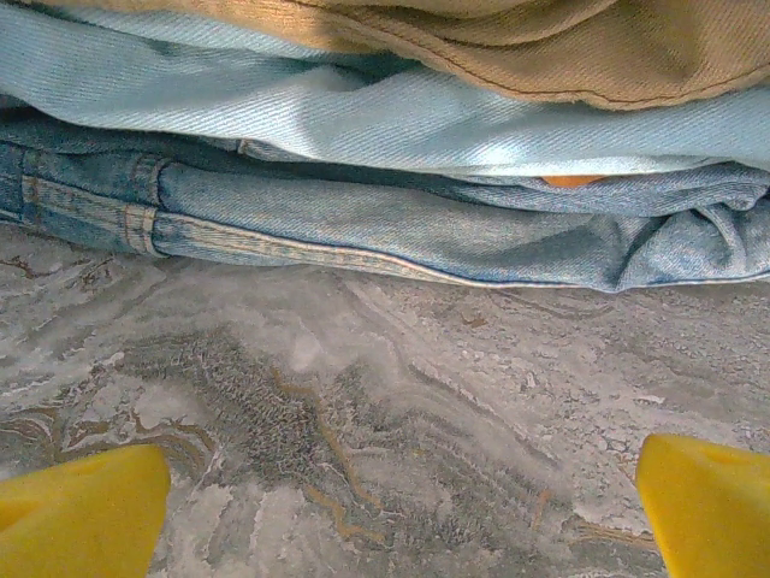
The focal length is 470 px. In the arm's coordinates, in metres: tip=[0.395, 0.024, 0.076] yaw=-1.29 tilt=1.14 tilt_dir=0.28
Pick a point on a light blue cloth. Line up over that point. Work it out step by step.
Light blue cloth: at (290, 101)
Spot straight below the gripper: (398, 537)
Gap right in the picture ≈ -0.033 m
Gap up in the picture ≈ 0.103 m
Picture right, in the arm's axes = (cos(yaw), sin(yaw)) = (cos(-1.29), sin(-1.29)) = (0.277, -0.961)
Picture up, in the arm's axes = (-sin(yaw), cos(yaw)) = (0.961, 0.277)
Move = gap right · picture right + gap up · picture up = -0.033 · (0.277, -0.961) + 0.103 · (0.961, 0.277) = (0.090, 0.060) m
New position = tip + move = (0.395, 0.024) + (0.090, 0.060) = (0.485, 0.084) m
Length of the move = √(0.090² + 0.060²) = 0.108 m
Lined up to begin with (within 0.02 m)? 0.108 ≥ 0.02, so no
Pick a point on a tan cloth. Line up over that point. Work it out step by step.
Tan cloth: at (623, 54)
Spot straight below the gripper: (398, 537)
Gap right in the picture ≈ 0.064 m
Gap up in the picture ≈ 0.102 m
Picture right, in the arm's axes = (cos(yaw), sin(yaw)) = (cos(-1.29), sin(-1.29)) = (0.277, -0.961)
Picture up, in the arm's axes = (-sin(yaw), cos(yaw)) = (0.961, 0.277)
Move = gap right · picture right + gap up · picture up = 0.064 · (0.277, -0.961) + 0.102 · (0.961, 0.277) = (0.116, -0.033) m
New position = tip + move = (0.395, 0.024) + (0.116, -0.033) = (0.511, -0.009) m
Length of the move = √(0.116² + (-0.033)²) = 0.121 m
Lined up to begin with (within 0.02 m)? 0.121 ≥ 0.02, so no
